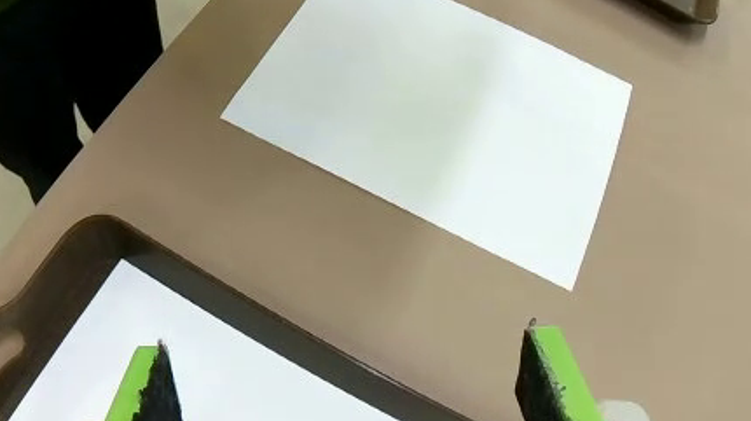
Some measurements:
the white paper sheet near (x=425, y=102) depth estimate - 0.50 m
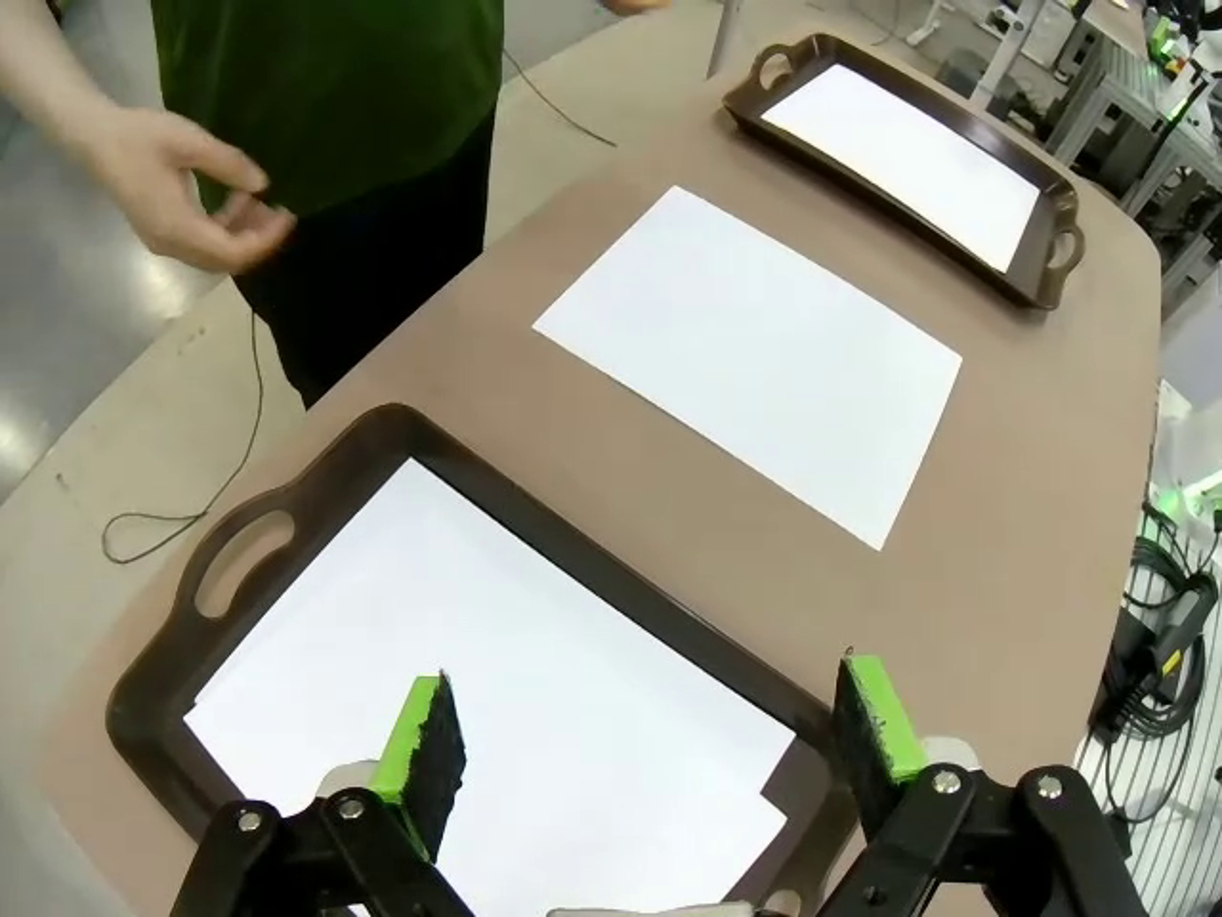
the tray near (x=1051, y=253) depth estimate - 0.62 m
